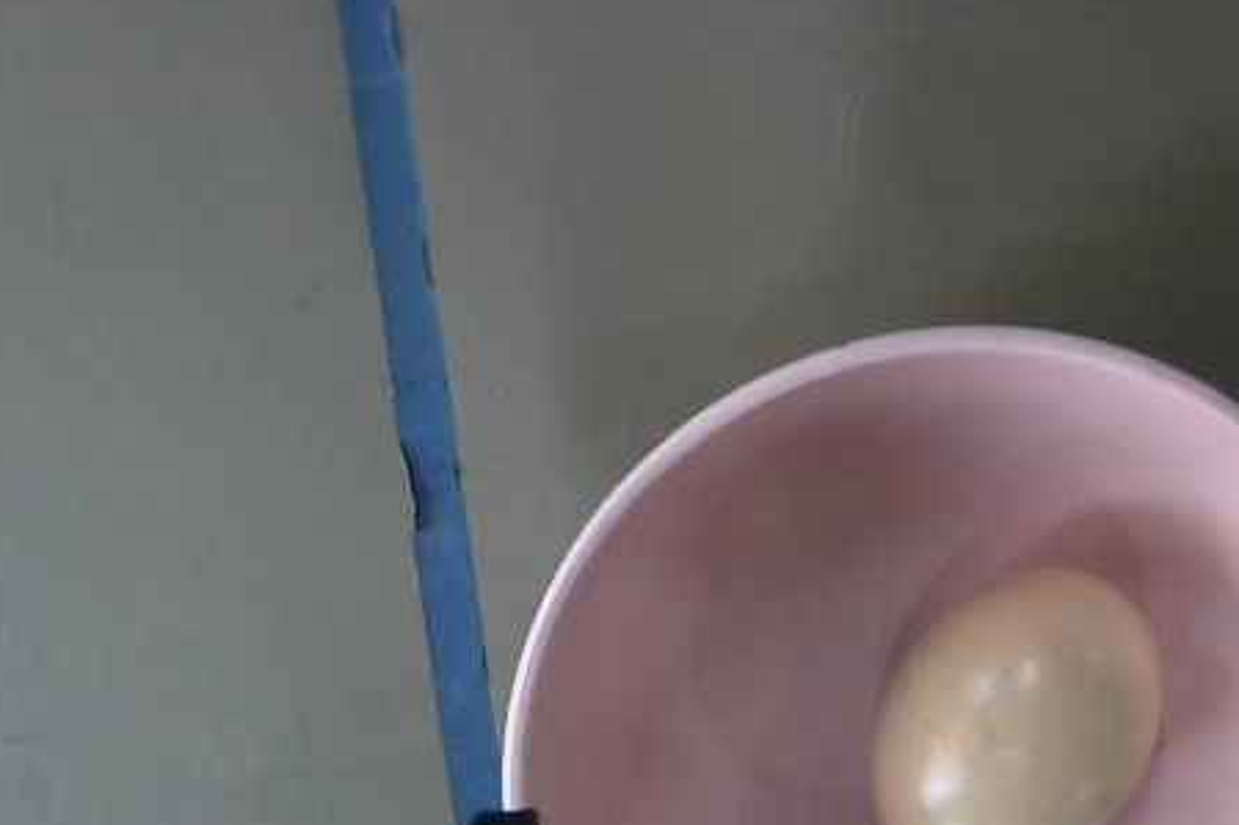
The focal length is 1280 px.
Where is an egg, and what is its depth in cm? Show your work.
Location: (1014, 738)
Edges: (920, 635), (1105, 821)
Size in pixels = sqrt((1105 - 920)^2 + (821 - 635)^2) = 262 px
Physical size ≈ 4.3 cm
Depth = focal length * physical size / size in pixels = 1280 * 4.3 / 262 = 21.0 cm
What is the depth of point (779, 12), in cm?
22.4
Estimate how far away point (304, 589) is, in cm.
23.4
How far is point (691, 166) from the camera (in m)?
0.226
